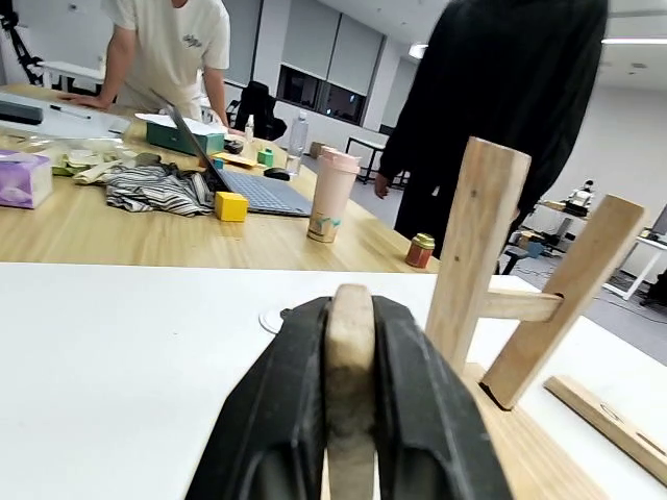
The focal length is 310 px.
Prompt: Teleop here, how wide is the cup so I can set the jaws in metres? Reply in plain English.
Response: 0.067 m

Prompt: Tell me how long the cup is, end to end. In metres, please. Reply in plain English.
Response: Around 0.183 m long.

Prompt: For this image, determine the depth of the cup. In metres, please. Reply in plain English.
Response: About 0.624 m from the camera.

